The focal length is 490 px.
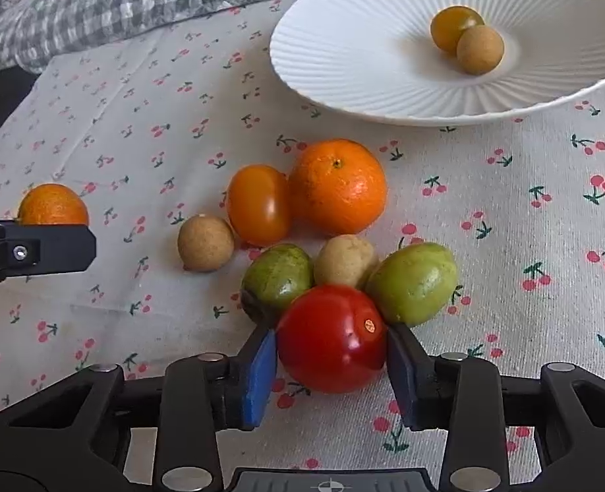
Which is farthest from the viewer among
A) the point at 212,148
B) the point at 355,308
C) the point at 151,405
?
the point at 212,148

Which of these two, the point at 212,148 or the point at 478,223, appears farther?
the point at 212,148

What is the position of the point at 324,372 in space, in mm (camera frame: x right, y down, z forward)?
(6, 35, 134)

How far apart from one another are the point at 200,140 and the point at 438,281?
0.619ft

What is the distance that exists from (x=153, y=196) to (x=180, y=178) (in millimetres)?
20

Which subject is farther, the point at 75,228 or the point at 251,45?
the point at 251,45

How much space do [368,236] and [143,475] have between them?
0.439 ft

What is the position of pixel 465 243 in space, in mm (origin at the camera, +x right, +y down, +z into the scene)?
(66, -1, 193)

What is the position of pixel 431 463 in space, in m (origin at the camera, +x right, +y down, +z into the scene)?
(0.040, 0.070, 0.144)

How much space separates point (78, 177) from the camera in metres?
0.333

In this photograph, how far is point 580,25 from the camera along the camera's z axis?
22.0 centimetres

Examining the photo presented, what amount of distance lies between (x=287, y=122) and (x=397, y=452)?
19.4 cm

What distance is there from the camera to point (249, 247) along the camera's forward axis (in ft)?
0.751

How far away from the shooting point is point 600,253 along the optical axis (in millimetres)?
166

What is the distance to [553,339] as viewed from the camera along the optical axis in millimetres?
153

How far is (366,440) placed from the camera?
157 mm

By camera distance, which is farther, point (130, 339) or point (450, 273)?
point (130, 339)

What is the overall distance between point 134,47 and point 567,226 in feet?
1.432

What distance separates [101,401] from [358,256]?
0.401 ft

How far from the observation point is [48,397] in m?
0.079

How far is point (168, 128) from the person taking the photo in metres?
0.328

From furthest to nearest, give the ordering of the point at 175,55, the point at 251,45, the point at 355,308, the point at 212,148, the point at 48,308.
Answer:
the point at 175,55 → the point at 251,45 → the point at 212,148 → the point at 48,308 → the point at 355,308

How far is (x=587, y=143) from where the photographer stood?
0.201 meters
